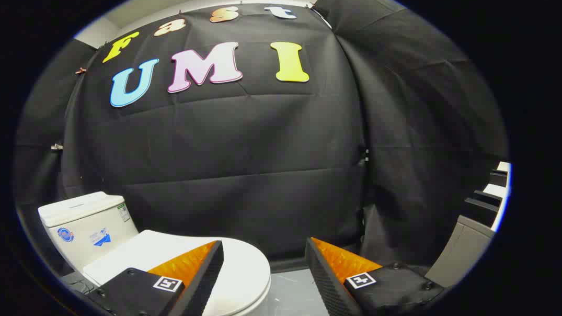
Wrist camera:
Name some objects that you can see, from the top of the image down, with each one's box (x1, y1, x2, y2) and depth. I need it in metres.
pink letter M: [168, 42, 243, 93]; 0.653 m
yellow letter I: [270, 42, 309, 82]; 0.700 m

